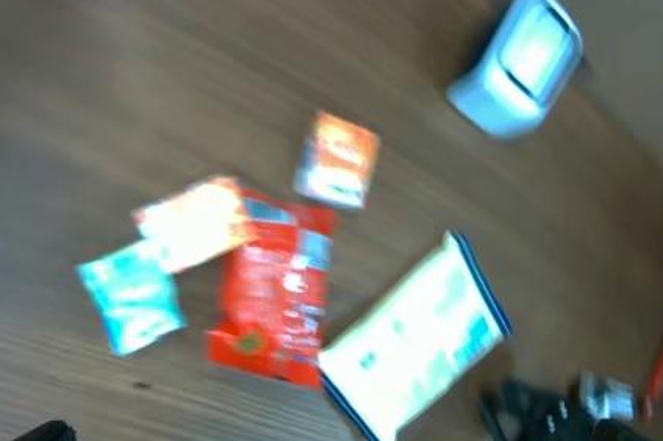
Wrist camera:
Query: Edge to edge, how wide is the orange carton near (341, 146)?
[A] 2.2 centimetres
[B] 3.7 centimetres
[C] 6.2 centimetres
[D] 1.3 centimetres
Result: C
